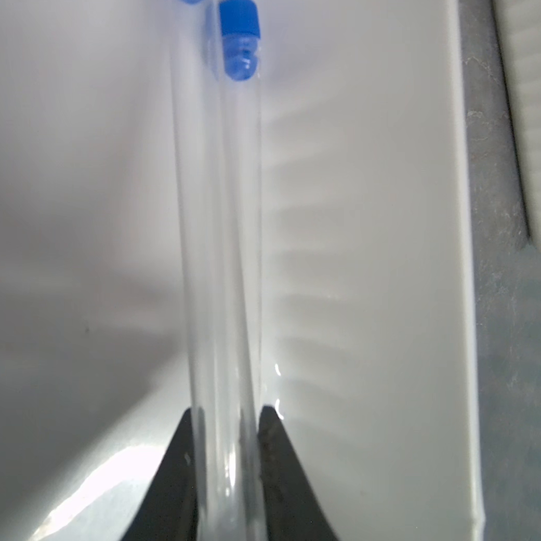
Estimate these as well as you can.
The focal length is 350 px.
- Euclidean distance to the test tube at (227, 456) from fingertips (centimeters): 1.5
